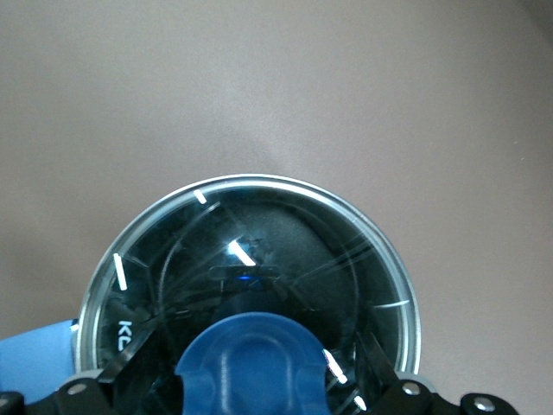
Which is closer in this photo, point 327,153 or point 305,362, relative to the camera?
point 305,362

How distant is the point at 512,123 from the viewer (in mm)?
264

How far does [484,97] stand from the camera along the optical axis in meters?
0.26

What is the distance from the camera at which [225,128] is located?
0.25m

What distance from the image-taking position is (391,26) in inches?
10.16

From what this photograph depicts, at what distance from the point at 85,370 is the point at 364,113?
0.797ft

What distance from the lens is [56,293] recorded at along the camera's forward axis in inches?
9.80

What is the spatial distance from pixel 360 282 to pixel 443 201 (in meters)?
0.13

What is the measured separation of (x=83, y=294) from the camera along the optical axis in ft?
0.82

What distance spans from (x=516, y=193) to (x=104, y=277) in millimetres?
299

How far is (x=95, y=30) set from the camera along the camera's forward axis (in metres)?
0.25

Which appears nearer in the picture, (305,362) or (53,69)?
(305,362)

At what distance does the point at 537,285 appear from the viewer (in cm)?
26.9

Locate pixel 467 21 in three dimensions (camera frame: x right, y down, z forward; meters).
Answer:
(0.148, -0.149, 0.261)

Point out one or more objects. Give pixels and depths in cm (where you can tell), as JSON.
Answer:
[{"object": "glass lid", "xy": [258, 233]}, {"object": "blue knob", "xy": [255, 368], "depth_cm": 13.1}]

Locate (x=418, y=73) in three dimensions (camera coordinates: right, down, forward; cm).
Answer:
(10.9, -10.7, 26.0)

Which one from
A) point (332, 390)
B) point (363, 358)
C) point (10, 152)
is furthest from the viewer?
point (10, 152)

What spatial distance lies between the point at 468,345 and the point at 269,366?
0.695 feet
